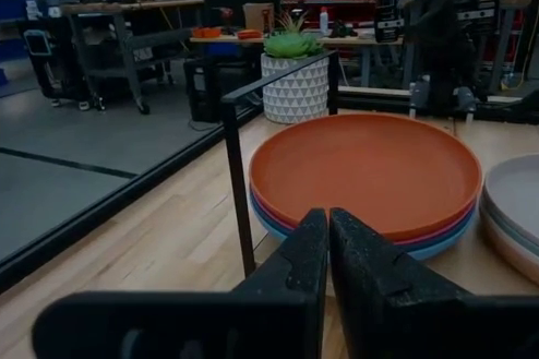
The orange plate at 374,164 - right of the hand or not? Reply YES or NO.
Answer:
YES
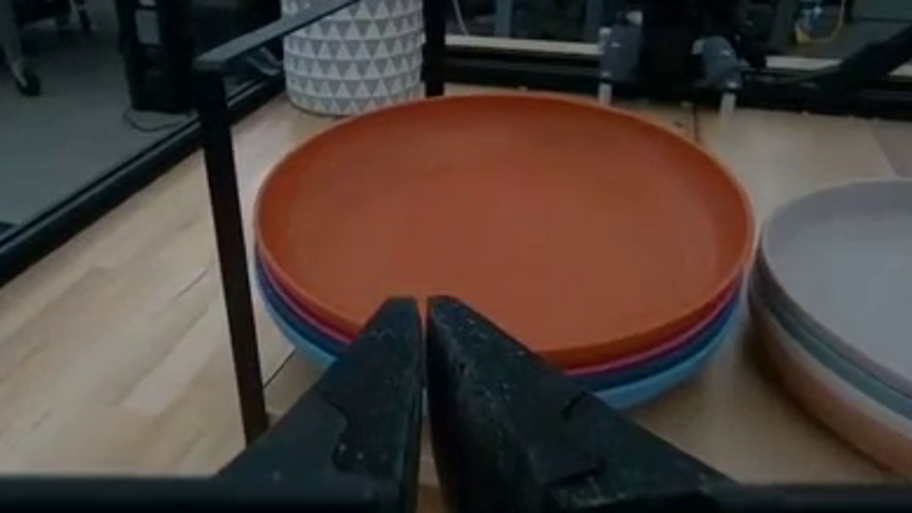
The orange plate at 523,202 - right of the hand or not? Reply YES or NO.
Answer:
YES
